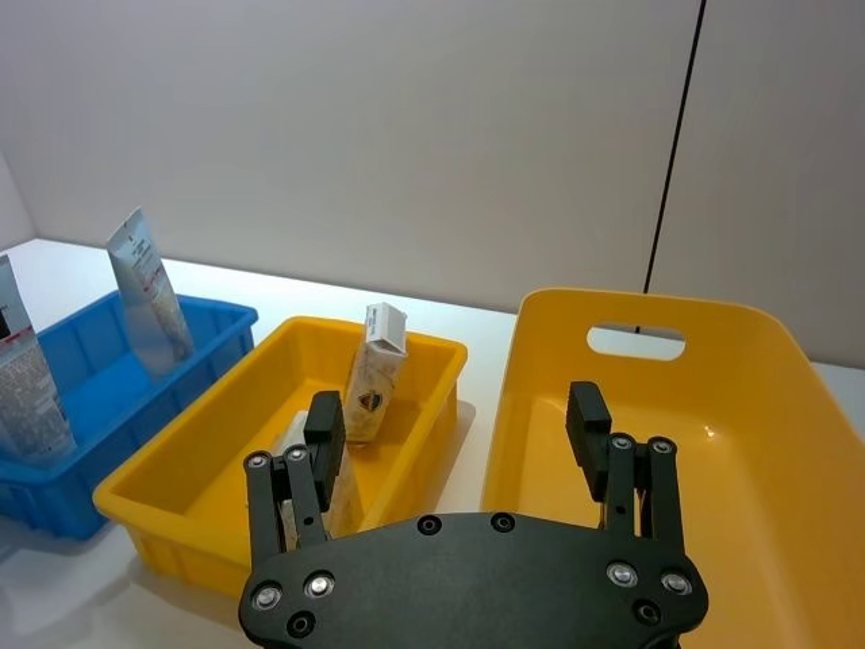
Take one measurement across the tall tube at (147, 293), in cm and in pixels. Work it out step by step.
Real span ≈ 4.0 cm
Opposite edges: (124, 303), (170, 285)
Span in pixels = sqrt((170 - 124)^2 + (303 - 285)^2) = 49 px
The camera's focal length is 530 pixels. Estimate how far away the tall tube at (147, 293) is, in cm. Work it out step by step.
Distance from the camera = focal length * real span / span in pixels = 530 * 4.0 / 49 = 43.3 cm
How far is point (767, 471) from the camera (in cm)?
40.3
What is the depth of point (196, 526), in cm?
30.7
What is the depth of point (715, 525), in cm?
39.7
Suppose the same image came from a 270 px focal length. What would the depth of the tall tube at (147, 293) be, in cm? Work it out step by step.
Distance from the camera = focal length * real span / span in pixels = 270 * 4.0 / 49 = 22.0 cm
